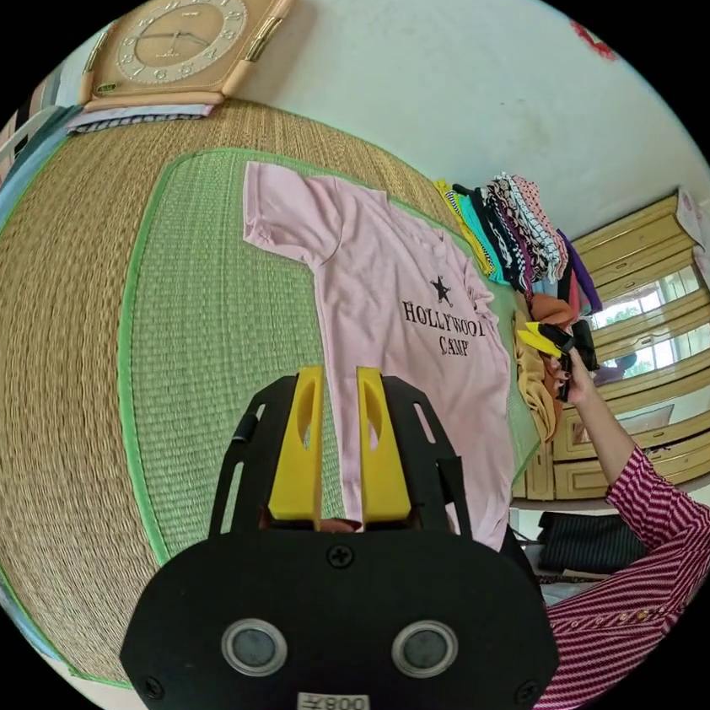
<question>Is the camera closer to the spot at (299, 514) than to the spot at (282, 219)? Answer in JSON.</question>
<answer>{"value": true}</answer>
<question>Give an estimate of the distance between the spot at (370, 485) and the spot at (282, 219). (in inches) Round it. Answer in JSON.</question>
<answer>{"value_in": 13}</answer>
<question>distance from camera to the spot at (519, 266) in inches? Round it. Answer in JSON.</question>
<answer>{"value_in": 23}</answer>
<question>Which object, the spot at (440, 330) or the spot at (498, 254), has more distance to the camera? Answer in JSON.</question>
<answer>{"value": "spot at (498, 254)"}</answer>
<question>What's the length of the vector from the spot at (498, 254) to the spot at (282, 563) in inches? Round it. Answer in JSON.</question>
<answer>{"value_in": 32}</answer>
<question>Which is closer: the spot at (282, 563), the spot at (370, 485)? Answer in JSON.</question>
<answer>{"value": "spot at (282, 563)"}</answer>
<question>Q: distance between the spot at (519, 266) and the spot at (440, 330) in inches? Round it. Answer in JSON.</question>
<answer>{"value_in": 18}</answer>
